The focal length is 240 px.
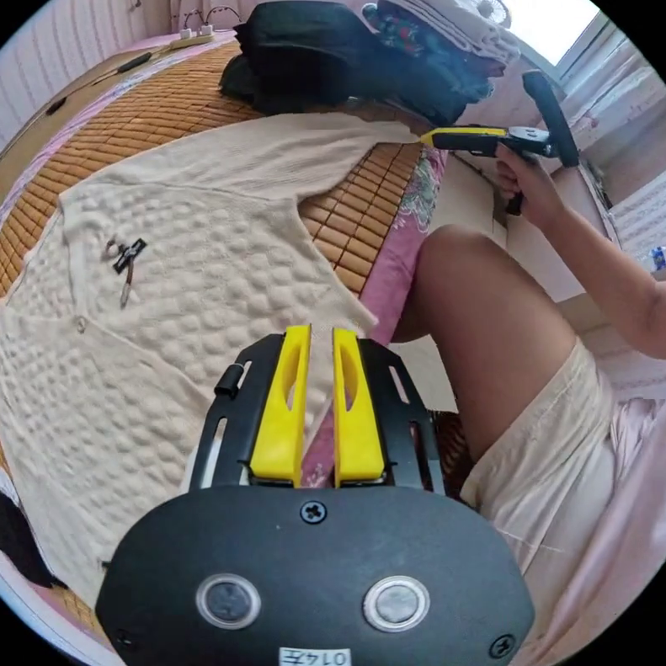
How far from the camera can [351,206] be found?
0.32 meters

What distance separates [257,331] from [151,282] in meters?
0.15

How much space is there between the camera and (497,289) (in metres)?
0.26

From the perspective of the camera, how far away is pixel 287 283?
265 mm

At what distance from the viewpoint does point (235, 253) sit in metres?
0.26

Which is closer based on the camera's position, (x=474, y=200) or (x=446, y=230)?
(x=446, y=230)

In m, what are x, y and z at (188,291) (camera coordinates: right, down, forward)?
(-0.168, -0.047, 0.241)

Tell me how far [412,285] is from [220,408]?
0.36 m

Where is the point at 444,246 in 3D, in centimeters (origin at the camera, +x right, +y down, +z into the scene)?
(17.3, -13.3, 33.1)

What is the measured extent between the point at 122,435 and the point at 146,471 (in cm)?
5.0

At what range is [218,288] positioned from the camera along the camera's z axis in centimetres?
25.0

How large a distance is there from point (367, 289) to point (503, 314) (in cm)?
18.0

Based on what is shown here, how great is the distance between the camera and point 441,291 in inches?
12.81

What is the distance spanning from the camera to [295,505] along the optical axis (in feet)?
0.16

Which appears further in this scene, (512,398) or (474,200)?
(474,200)

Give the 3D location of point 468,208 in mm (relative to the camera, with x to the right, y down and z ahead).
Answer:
(887, -795, 1266)

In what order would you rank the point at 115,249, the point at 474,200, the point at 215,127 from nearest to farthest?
1. the point at 115,249
2. the point at 215,127
3. the point at 474,200

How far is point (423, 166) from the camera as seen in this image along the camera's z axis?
0.40 m

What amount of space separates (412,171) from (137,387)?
554 millimetres

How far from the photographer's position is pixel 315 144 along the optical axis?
33.6 centimetres

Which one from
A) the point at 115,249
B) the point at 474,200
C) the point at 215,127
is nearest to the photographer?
the point at 115,249

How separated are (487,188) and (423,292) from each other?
1790mm
